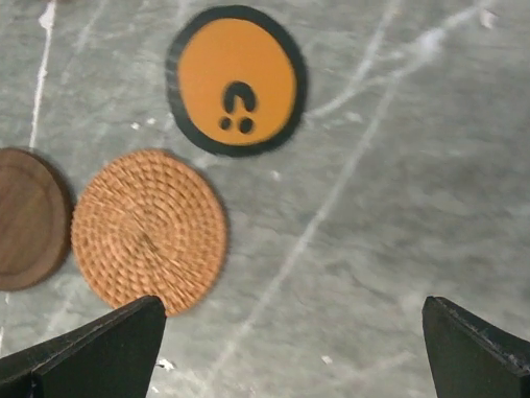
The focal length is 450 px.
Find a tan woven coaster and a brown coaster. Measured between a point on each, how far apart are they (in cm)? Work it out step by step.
Tan woven coaster: at (149, 225), depth ≈ 26.8 cm
Brown coaster: at (7, 208), depth ≈ 28.3 cm
Offset across the image ≈ 9.6 cm
Depth offset = 28.3 - 26.8 = 1.5 cm
Straight-line distance = √(offset across the image² + depth offset²) = √(9.6² + 1.5²) = 9.7 cm
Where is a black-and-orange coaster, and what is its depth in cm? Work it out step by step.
Pixel: (235, 60)
Edge pixels: (167, 80), (307, 80)
Size in pixels = 307 - 167 = 140 px
Physical size ≈ 8.4 cm
Depth = focal length × physical size / size in pixels = 450 × 8.4 / 140 = 27.0 cm
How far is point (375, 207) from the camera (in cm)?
25.1
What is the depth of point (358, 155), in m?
0.252
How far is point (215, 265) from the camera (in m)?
0.262
